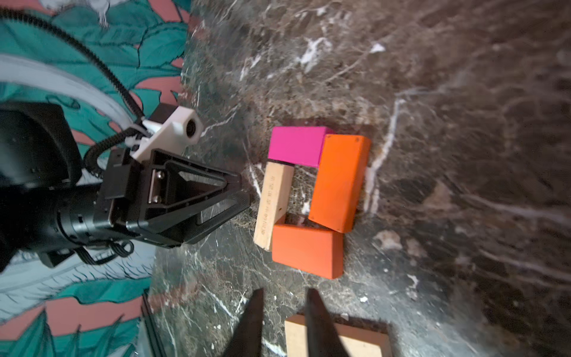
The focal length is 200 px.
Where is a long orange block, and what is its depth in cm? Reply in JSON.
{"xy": [340, 182], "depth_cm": 13.5}
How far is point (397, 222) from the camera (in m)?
0.122
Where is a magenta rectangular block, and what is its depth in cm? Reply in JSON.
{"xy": [296, 145], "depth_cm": 16.6}
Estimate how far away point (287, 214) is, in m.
0.186
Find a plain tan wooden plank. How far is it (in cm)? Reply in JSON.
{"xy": [273, 204], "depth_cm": 17.9}
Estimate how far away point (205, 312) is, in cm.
28.2
